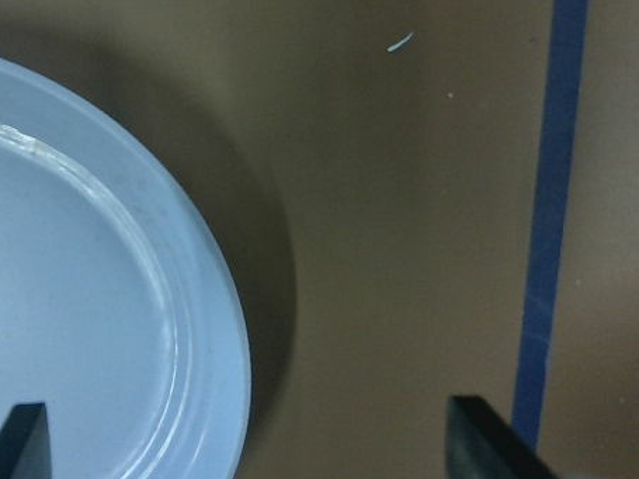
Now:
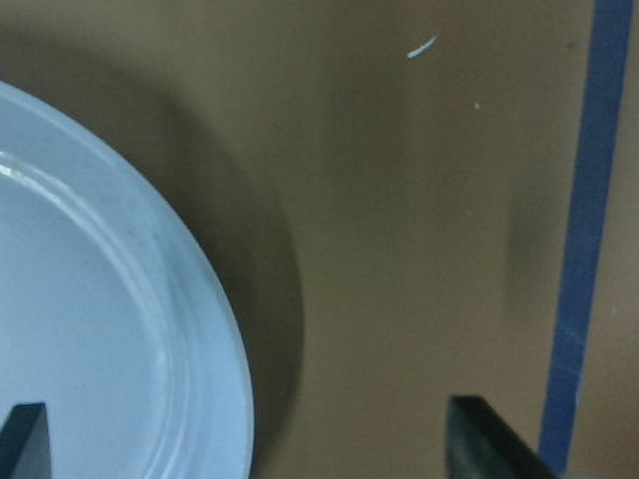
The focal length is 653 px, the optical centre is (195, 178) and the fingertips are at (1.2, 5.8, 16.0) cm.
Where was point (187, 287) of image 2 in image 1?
[191, 259]
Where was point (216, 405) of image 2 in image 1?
[216, 369]
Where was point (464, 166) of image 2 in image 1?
[440, 150]
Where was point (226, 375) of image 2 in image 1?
[226, 342]
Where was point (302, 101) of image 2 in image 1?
[294, 90]
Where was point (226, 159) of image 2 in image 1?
[227, 142]
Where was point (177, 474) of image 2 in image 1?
[180, 435]
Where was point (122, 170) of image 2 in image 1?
[134, 150]
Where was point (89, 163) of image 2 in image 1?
[103, 144]
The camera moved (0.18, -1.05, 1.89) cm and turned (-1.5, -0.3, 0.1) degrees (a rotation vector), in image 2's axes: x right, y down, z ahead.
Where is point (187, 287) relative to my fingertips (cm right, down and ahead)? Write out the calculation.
Match in image 1: (191, 259)
Lens distortion: small
Corrected for the turn = (191, 259) rotated by (1.5, 0.3, -0.1) degrees = (195, 242)
Shift in y = 242 - 287 = -45 px
Pixels from centre = 242 - 178 = 64 px
Depth = (focal length * move down - pixels from centre * move ahead) / shift = (653 * (-1.05) - 64 * 1.89) / (-45) = (-685.65 - 120.96) / (-45) = -806.61 / (-45) = 17.9 cm
Right of the camera = (x - centre x) * depth / focal length = (187 - 195) * 17.9 / 653 = -0.2 cm
Down from the camera = (y - centre y) * depth / focal length = (287 - 178) * 17.9 / 653 = 3.0 cm
Offset = (right, down, depth) - fingertips = (-0.2, 3.0, 17.9) - (1.2, 5.8, 16.0) = (-1.4, -2.8, 1.9) cm
Between the fingers? no
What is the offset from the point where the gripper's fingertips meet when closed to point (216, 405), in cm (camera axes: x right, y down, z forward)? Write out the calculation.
Match in image 1: (216, 369)
Lens distortion: small
Corrected for the turn = (216, 369) rotated by (1.5, 0.3, -0.1) degrees = (220, 351)
Shift in y = 351 - 405 = -54 px
Pixels from centre = 351 - 178 = 173 px
Depth = (focal length * move down - pixels from centre * move ahead) / shift = (653 * (-1.05) - 173 * 1.89) / (-54) = (-685.65 - 326.97) / (-54) = -1012.62 / (-54) = 18.8 cm
Right of the camera = (x - centre x) * depth / focal length = (216 - 195) * 18.8 / 653 = 0.6 cm
Down from the camera = (y - centre y) * depth / focal length = (405 - 178) * 18.8 / 653 = 6.5 cm
Offset = (right, down, depth) - fingertips = (0.6, 6.5, 18.8) - (1.2, 5.8, 16.0) = (-0.6, 0.7, 2.8) cm
Between the fingers? no
